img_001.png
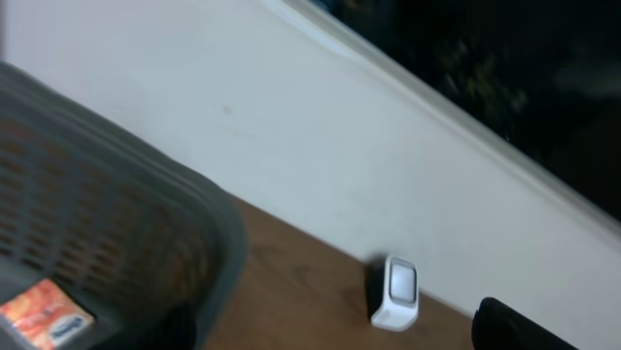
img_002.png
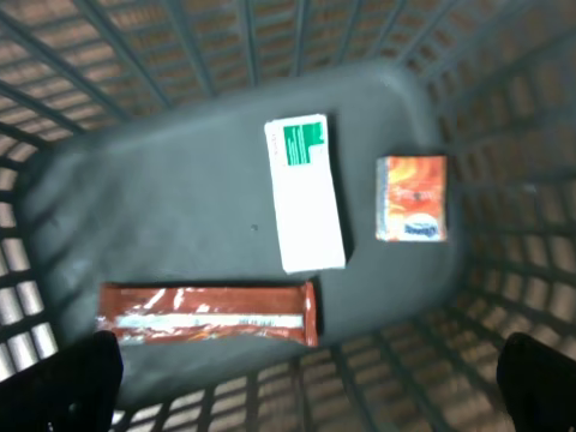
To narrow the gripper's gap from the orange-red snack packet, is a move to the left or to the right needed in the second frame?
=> right
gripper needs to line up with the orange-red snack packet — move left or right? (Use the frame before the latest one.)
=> left
